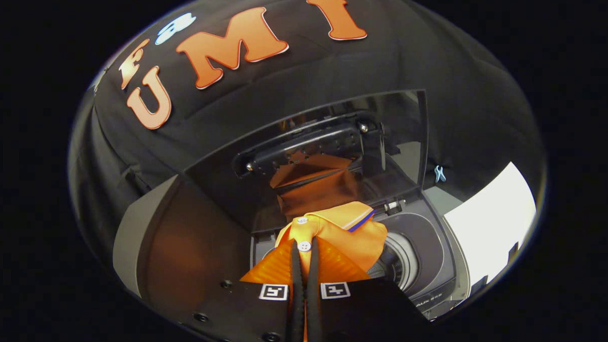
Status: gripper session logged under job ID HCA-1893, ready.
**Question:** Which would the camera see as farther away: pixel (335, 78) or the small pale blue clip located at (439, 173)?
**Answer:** The small pale blue clip located at (439, 173).

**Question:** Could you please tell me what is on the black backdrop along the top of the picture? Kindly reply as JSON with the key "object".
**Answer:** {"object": "large decorative letters, mostly orange"}

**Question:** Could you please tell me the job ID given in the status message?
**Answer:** The job ID is HCA-1893.

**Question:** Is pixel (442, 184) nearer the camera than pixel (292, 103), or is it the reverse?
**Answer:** Pixel (292, 103) is nearer.

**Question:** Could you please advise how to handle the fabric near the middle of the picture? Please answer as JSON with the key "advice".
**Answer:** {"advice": "Grip the fabric gently but firmly, and keep its loose folds from snagging on nearby edges."}

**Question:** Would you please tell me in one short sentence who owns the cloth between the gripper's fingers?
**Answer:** I'm sorry, but the photo can't show who owns the cloth.

